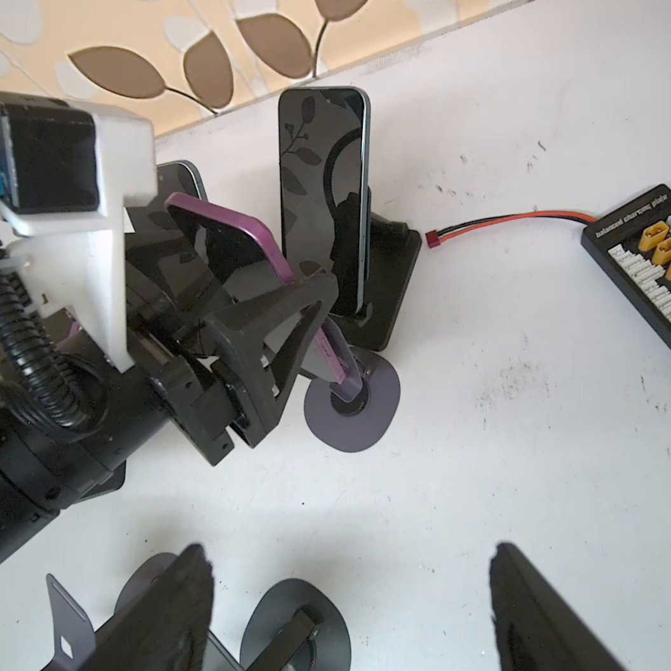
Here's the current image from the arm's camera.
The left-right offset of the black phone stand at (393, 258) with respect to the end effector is 42 mm right.
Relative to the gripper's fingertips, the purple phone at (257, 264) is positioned 47 mm left, 16 mm up and 146 mm forward.
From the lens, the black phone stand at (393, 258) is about 398 mm away.
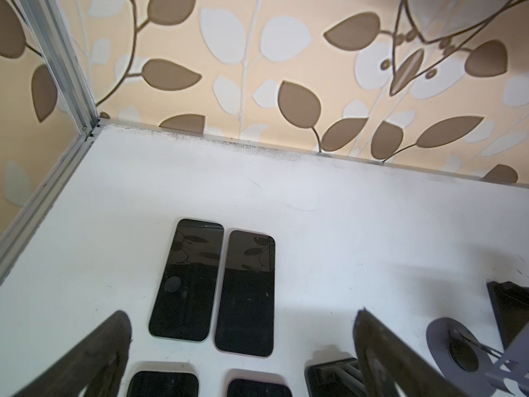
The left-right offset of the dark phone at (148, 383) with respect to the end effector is 96 mm left.
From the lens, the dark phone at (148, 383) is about 228 mm away.
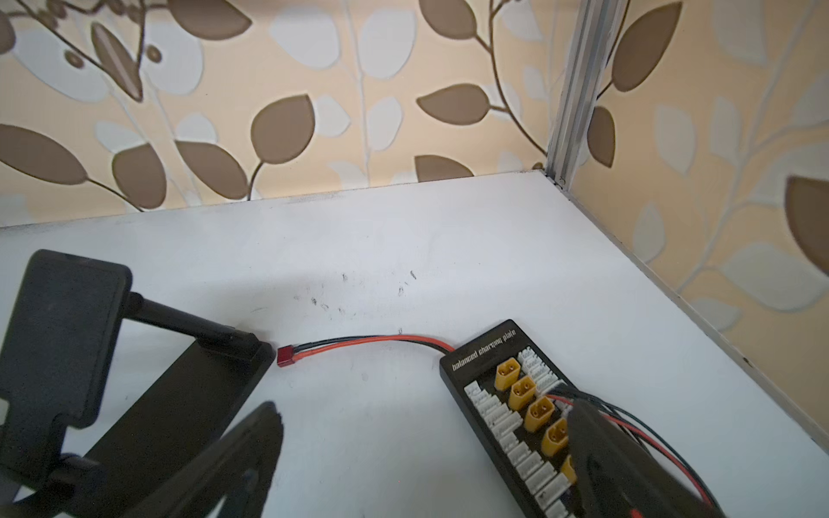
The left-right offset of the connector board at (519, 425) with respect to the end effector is 57 mm right.
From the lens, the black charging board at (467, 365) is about 202 mm away.
